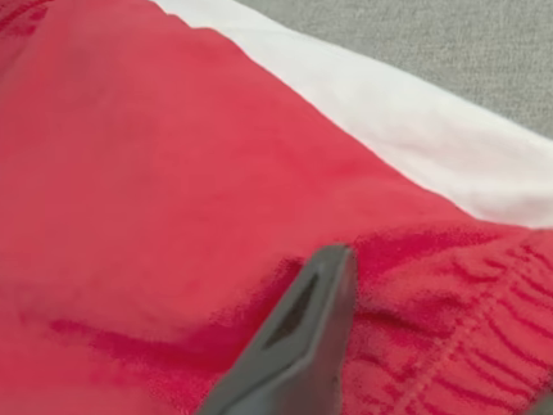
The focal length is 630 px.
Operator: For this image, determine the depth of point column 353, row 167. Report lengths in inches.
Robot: 6.2 inches.
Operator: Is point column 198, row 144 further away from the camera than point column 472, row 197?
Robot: Yes.
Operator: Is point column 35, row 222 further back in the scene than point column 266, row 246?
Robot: Yes.
